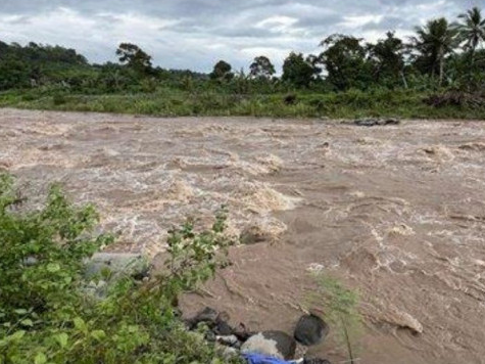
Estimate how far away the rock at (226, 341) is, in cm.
449.2
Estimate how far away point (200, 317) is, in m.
4.926
